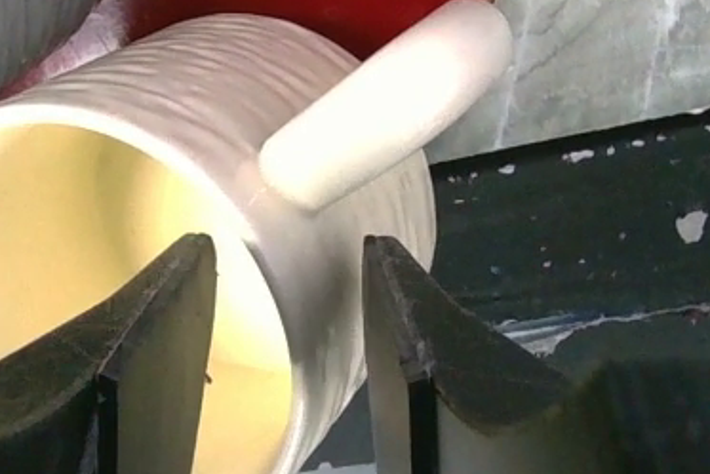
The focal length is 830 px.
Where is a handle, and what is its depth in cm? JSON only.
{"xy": [402, 98], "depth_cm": 13.1}
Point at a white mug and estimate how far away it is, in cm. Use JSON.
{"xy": [223, 132], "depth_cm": 14.3}
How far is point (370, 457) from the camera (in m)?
0.31
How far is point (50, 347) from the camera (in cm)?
9.2
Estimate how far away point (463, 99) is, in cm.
13.5
